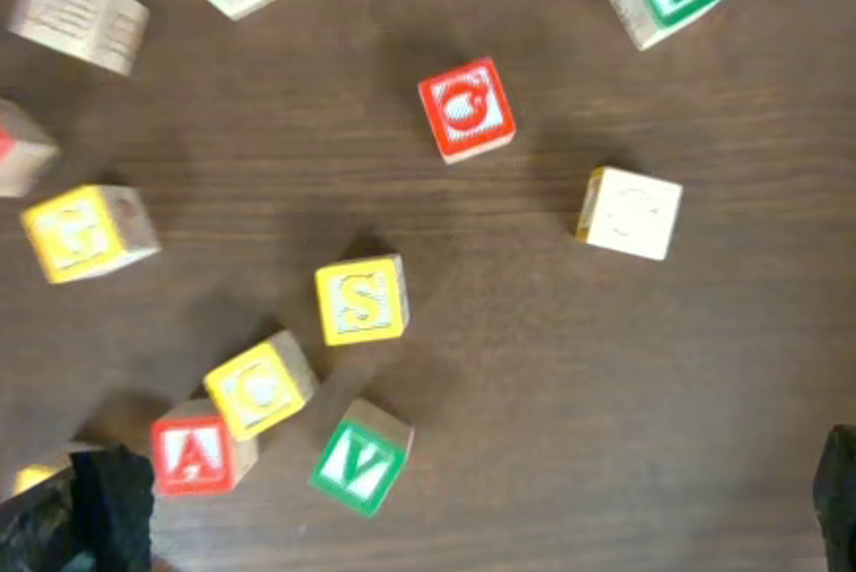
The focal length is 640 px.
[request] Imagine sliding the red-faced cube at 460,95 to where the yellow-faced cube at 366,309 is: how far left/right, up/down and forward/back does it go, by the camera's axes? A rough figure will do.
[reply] Left: 4cm, down: 8cm, forward: 1cm
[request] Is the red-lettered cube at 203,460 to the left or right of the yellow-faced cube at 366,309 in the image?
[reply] Left
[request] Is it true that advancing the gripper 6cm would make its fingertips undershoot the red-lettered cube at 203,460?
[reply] Yes
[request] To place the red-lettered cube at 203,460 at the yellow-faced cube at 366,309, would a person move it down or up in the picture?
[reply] Up
